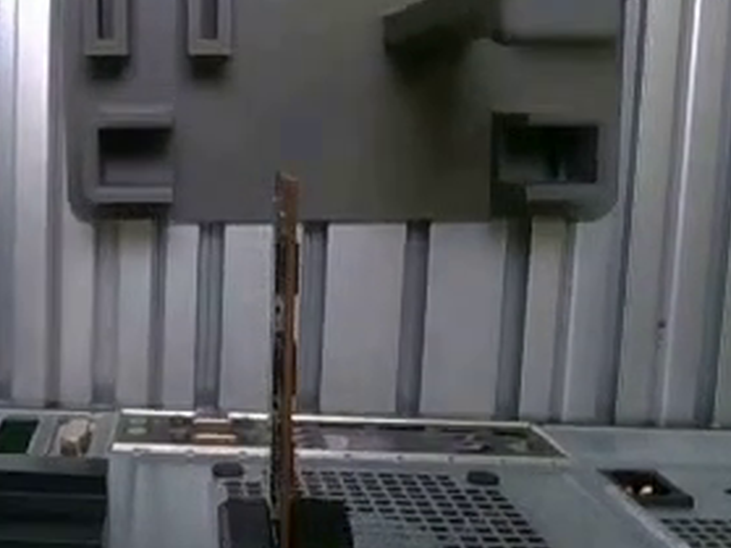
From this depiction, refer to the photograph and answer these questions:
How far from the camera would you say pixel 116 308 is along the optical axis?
38.0 centimetres

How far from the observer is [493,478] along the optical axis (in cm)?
34.1

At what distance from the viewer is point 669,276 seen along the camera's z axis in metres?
0.419

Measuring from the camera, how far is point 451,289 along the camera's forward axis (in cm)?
40.4

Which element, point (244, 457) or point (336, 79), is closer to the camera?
point (244, 457)

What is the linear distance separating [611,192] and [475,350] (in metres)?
0.077

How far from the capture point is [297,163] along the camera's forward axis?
1.246ft

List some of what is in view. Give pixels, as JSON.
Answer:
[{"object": "ram", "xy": [281, 308]}]

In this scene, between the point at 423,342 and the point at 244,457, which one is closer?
the point at 244,457

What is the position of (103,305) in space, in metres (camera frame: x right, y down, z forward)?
(-0.098, 0.012, 0.379)

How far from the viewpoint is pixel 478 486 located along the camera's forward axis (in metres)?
0.333

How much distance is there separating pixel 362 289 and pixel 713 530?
142mm

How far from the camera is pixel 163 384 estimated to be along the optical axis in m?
0.387

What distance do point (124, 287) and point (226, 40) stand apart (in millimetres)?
99

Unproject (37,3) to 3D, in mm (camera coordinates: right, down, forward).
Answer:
(-118, -98, 359)

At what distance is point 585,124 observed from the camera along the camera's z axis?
362mm

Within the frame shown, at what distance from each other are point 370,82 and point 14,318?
0.158 meters

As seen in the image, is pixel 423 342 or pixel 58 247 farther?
pixel 423 342
